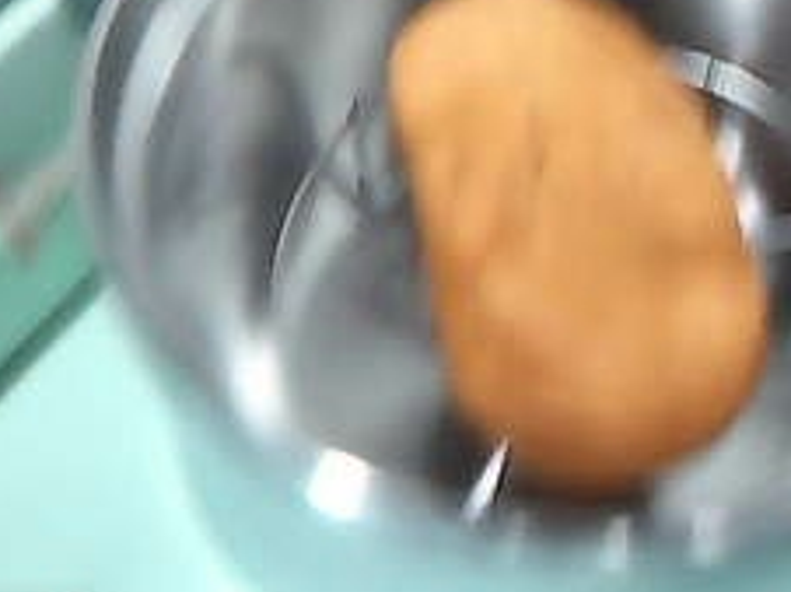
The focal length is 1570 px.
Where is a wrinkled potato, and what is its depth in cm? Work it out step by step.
Position in the image: (596, 285)
Endpoints: (428, 267), (730, 191)
Size in pixels = √((730 - 428)² + (267 - 191)²) = 311 px
True size ≈ 4.7 cm
Distance from the camera = focal length · true size / size in pixels = 1570 · 4.7 / 311 = 23.7 cm
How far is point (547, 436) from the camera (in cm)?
22.7
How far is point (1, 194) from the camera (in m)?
0.298
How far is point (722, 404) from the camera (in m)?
0.225
